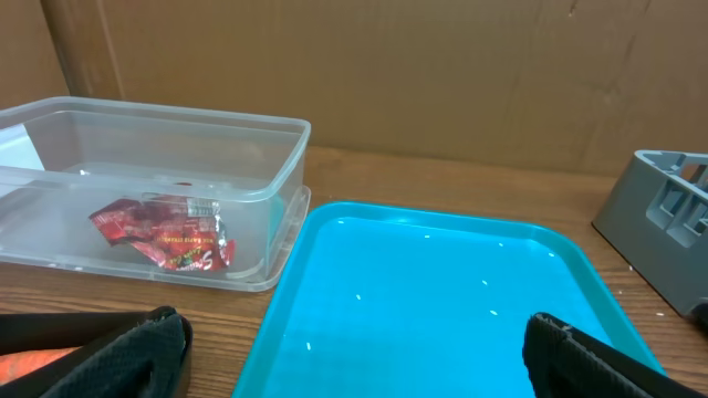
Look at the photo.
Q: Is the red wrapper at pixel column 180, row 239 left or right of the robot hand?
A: My answer: left.
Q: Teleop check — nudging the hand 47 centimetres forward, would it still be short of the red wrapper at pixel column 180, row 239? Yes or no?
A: no
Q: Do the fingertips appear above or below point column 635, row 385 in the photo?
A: In the photo, the fingertips are above point column 635, row 385.
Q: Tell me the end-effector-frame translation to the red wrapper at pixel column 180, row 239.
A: Move 14.7 centimetres left, 9.1 centimetres down and 18.7 centimetres forward.
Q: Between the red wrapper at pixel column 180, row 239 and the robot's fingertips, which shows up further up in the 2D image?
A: In the 2D image, the red wrapper at pixel column 180, row 239 appears further up.
